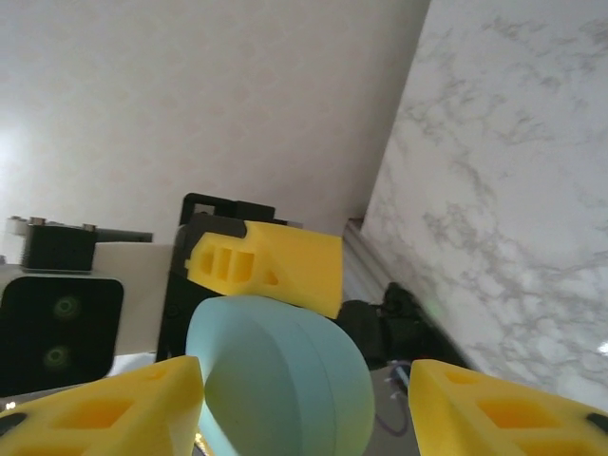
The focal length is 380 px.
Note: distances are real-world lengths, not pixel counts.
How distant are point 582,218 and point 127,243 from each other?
384 millimetres

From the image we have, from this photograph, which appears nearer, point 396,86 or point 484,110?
point 484,110

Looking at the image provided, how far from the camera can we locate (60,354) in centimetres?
13.2

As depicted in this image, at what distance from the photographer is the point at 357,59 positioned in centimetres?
65.6

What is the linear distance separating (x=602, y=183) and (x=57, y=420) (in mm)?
416

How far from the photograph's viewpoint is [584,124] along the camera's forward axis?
0.350 metres

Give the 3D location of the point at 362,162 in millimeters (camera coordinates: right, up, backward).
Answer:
(117, 136, -751)

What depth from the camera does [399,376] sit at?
0.598 m

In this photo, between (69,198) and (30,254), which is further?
(69,198)

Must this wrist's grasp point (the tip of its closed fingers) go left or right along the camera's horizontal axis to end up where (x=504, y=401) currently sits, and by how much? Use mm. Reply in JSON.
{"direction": "right", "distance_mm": 37}

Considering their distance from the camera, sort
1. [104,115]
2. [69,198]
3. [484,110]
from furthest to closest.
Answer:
1. [69,198]
2. [104,115]
3. [484,110]

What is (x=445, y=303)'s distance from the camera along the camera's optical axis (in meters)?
0.511

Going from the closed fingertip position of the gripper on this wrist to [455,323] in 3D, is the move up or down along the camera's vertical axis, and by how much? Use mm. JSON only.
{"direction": "down", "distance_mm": 86}

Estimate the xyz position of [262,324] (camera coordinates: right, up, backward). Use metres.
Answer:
(-0.009, -0.021, -0.084)

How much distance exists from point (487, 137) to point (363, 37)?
311 millimetres

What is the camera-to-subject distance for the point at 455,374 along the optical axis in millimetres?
80

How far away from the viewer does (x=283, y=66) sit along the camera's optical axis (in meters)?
0.624

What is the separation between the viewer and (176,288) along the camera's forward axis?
6.39 inches

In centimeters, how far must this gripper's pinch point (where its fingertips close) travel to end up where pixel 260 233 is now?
4.2

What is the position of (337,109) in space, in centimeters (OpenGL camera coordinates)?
(6.2, 22.2, -68.6)

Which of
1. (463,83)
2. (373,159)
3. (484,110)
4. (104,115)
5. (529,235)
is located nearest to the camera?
(529,235)

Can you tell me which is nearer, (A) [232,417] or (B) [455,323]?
(A) [232,417]

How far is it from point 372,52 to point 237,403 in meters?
0.689

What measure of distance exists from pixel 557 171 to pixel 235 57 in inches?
18.80

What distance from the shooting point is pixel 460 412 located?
0.210 ft

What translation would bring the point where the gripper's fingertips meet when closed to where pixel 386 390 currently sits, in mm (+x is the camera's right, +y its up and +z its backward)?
(139, -236, -539)

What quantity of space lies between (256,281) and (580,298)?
35.9 cm
